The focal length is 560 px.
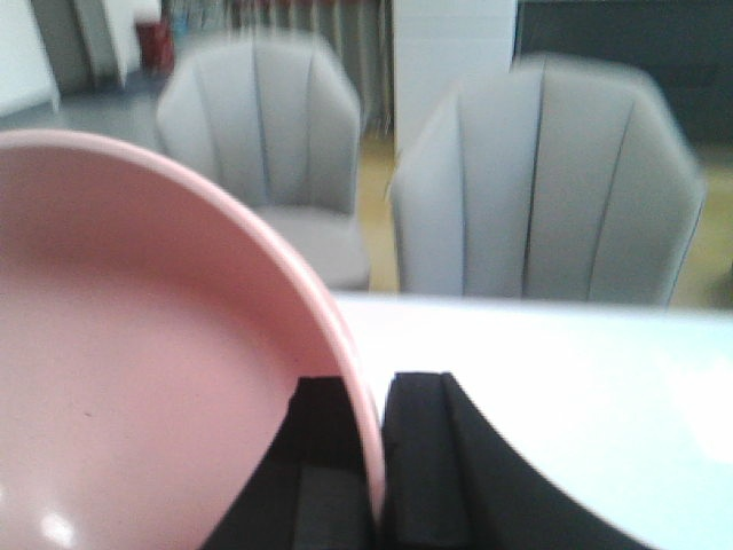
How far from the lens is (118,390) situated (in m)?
0.151

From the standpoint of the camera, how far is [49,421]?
0.148 metres

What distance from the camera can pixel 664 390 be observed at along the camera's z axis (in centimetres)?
49.4

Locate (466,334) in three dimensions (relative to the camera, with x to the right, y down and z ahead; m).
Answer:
(0.104, 0.073, 0.567)

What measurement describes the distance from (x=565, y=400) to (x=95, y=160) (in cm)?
45.6

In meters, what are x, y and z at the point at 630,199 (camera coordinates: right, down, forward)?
(0.428, -0.099, 0.910)

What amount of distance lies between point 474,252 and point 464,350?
529 mm

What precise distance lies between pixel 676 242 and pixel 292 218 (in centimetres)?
95.6

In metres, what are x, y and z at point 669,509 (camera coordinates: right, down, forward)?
(0.211, 0.171, 0.392)

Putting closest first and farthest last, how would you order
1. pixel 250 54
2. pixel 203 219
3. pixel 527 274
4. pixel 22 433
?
pixel 203 219
pixel 22 433
pixel 527 274
pixel 250 54

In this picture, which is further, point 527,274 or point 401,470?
point 527,274

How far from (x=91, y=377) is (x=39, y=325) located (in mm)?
19

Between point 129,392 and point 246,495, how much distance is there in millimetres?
88

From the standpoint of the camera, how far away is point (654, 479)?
0.415 meters

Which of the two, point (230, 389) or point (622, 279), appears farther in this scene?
point (622, 279)

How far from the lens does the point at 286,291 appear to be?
0.400 ft

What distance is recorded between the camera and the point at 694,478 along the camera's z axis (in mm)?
413

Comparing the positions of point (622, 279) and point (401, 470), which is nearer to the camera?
point (401, 470)

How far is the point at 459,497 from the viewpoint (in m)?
0.078

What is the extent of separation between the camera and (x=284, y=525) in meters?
0.070

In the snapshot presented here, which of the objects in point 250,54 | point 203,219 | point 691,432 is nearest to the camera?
point 203,219

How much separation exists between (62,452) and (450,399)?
0.110 metres

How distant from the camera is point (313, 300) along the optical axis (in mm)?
92
